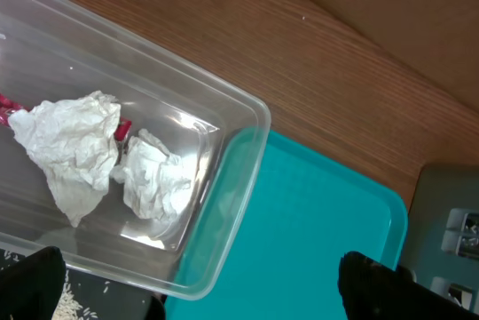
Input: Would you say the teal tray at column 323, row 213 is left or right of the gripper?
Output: Right
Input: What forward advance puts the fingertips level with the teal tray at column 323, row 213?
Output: 25.6 centimetres
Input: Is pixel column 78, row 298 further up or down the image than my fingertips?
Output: Down
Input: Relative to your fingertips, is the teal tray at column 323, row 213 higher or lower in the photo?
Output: Higher
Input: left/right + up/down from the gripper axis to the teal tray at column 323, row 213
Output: Right by 16.8 centimetres and down by 17.1 centimetres
